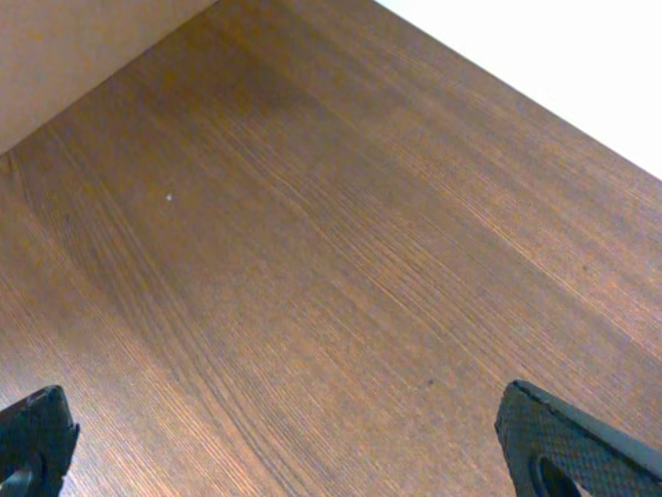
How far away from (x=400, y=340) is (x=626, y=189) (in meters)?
0.255

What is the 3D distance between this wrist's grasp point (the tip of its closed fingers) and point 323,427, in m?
0.261

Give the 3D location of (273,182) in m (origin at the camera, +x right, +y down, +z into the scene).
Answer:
(-0.055, -0.061, 0.419)

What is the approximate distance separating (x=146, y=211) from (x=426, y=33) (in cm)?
35.4

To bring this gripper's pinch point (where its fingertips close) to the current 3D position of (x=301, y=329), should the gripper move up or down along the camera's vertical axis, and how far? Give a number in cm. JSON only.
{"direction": "down", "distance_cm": 3.2}

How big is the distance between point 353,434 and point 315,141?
266 mm

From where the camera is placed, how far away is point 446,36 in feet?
1.605

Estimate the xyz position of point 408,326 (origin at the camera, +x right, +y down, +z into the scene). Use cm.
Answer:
(6.2, 6.3, 36.9)

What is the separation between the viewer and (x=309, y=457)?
0.327 m

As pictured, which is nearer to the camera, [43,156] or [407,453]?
[407,453]

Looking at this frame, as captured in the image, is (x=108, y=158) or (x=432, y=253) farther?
(x=108, y=158)

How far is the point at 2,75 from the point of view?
0.375 metres

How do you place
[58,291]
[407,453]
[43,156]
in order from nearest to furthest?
1. [407,453]
2. [58,291]
3. [43,156]

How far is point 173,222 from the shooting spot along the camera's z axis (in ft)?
1.307

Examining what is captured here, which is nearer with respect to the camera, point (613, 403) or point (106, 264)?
point (613, 403)

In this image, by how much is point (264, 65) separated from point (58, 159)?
0.233 meters

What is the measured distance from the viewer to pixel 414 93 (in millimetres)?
467

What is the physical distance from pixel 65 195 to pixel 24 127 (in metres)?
0.092

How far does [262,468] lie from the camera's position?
322 mm

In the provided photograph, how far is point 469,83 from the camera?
473 mm

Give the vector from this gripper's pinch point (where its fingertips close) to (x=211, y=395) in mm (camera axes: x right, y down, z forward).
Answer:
(-84, 80, 246)

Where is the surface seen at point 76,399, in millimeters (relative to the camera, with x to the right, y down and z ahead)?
(-200, 119, 334)

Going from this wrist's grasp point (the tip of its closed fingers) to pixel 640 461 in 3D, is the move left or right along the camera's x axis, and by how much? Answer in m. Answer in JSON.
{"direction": "right", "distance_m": 0.052}

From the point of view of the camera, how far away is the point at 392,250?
0.395m

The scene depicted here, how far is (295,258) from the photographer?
38.9 centimetres

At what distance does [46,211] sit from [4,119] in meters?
0.101

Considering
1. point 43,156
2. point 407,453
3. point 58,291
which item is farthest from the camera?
point 43,156
